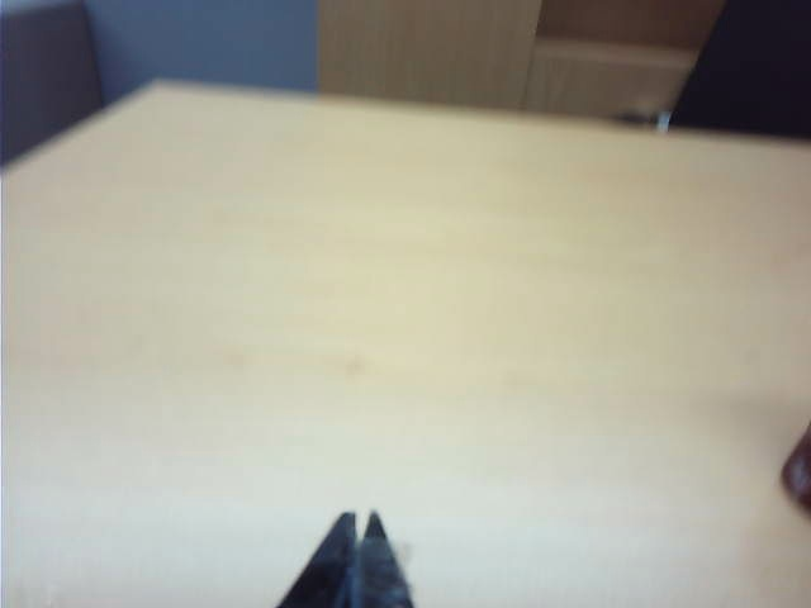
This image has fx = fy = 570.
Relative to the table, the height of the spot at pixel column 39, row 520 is 0.000 m.
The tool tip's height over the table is 0.136 m.
